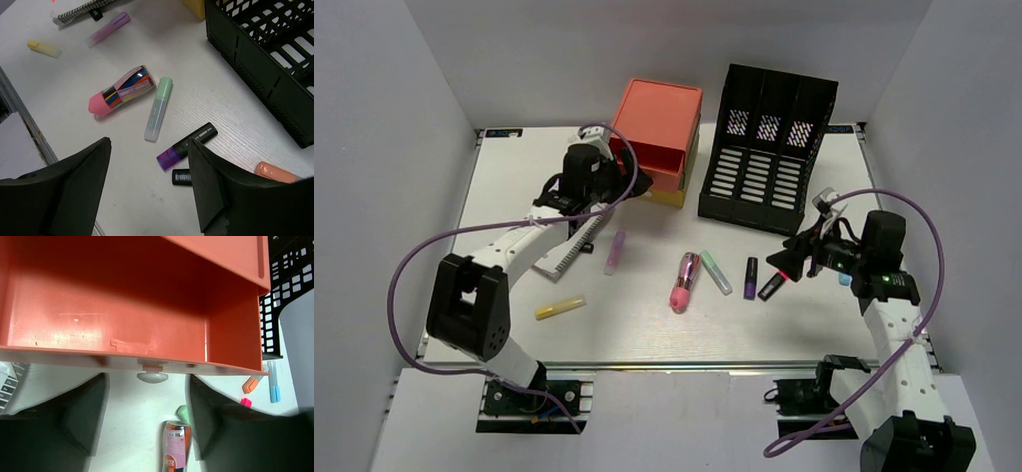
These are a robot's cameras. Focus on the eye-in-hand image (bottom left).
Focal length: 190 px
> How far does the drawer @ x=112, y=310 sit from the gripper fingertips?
about 6.4 cm
